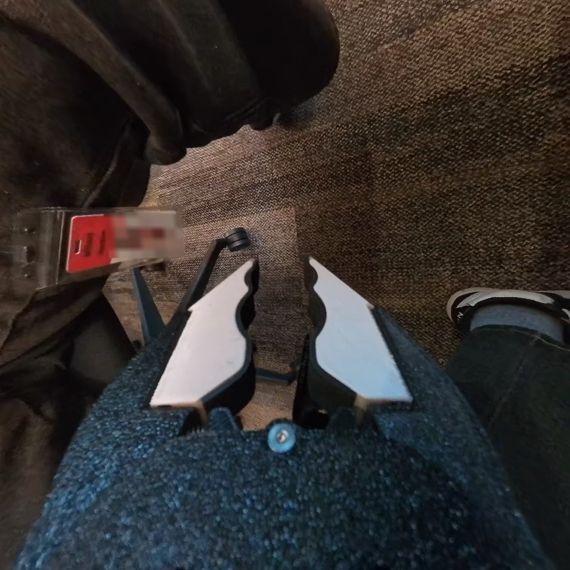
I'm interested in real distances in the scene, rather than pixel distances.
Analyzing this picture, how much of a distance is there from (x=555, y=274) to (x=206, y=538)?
583 mm

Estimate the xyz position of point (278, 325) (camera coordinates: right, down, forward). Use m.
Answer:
(-0.020, 0.116, 0.680)

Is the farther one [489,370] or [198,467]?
[489,370]

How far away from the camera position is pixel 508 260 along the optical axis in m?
0.419

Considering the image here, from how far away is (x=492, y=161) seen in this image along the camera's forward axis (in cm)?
40.3

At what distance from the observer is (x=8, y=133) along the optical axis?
139 millimetres

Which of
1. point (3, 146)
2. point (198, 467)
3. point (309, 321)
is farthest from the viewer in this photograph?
point (309, 321)

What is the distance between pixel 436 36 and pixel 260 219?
1.535 feet

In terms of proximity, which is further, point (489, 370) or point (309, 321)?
point (309, 321)

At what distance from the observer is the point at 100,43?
0.132 meters

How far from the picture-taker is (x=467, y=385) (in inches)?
8.54

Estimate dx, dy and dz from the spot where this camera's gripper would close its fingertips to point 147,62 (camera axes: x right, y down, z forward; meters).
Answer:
(-0.088, -0.129, 0.002)

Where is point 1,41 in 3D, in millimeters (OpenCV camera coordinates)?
(-149, -128, 126)

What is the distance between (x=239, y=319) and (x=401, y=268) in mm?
491

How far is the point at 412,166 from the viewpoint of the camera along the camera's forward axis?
0.458 metres

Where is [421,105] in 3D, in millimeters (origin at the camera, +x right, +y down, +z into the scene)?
(248, -326, 433)

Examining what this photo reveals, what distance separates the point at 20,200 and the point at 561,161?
2.106ft

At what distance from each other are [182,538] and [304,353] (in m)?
0.615

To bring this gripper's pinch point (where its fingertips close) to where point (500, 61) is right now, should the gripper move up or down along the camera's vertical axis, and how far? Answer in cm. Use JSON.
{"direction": "up", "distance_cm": 33.7}

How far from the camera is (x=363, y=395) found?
0.064 meters

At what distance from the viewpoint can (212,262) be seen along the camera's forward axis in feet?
2.128

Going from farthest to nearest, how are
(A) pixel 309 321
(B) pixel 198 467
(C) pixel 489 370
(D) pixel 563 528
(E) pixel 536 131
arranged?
(A) pixel 309 321
(E) pixel 536 131
(C) pixel 489 370
(D) pixel 563 528
(B) pixel 198 467

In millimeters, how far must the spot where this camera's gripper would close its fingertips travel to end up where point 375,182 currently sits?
435

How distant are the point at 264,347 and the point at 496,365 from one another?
0.569 meters

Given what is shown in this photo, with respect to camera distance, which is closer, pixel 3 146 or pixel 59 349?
pixel 3 146

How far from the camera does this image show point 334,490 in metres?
0.044

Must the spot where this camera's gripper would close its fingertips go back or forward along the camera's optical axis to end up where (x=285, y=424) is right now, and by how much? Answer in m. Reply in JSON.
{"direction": "back", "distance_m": 0.096}
